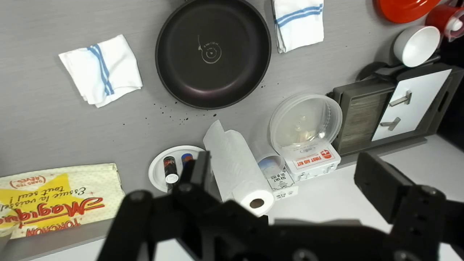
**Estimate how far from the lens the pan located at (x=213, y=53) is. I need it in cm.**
71.2 cm

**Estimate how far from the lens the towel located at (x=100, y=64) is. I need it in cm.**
65.4 cm

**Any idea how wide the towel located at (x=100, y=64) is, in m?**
0.161 m

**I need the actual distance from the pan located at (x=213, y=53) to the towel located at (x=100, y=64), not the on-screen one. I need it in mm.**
282 mm

